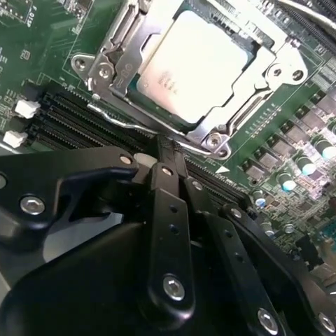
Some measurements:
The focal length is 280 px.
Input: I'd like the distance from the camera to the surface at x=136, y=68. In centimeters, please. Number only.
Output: 13.2
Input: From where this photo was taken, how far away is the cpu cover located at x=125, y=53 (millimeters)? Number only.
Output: 129
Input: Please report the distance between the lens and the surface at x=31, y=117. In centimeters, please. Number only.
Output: 13.4
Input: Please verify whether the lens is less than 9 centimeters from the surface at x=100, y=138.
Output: no
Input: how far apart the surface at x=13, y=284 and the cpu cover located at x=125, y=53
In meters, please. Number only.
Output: 0.107
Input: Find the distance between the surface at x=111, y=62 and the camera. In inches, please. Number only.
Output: 5.2
